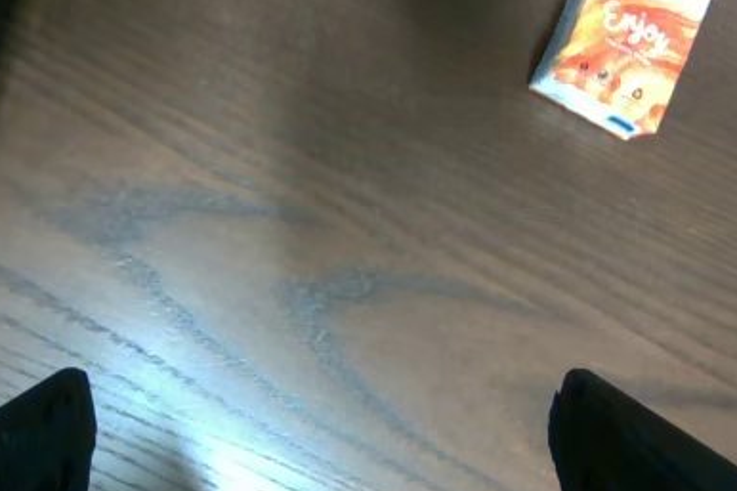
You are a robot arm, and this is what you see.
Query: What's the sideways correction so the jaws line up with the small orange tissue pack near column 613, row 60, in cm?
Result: Right: 11.8 cm.
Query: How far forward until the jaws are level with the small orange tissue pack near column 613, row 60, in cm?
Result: 17.4 cm.
